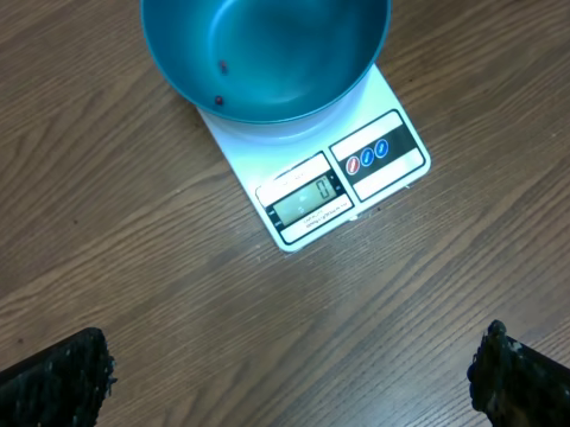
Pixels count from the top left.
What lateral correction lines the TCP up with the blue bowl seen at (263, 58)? left 3.1 cm
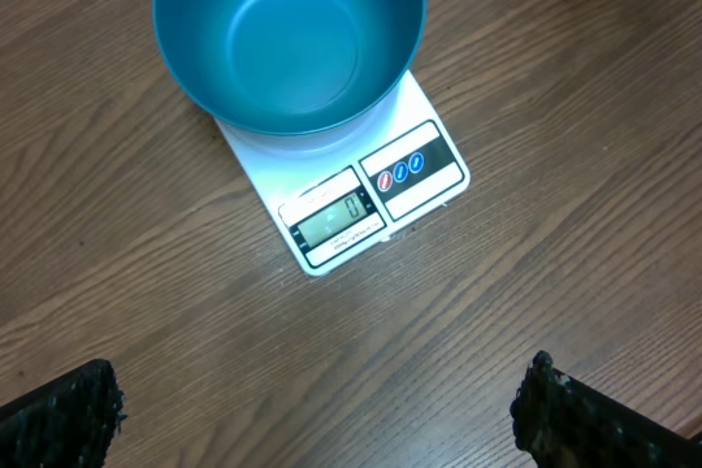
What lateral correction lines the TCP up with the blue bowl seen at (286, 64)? left 3.0 cm
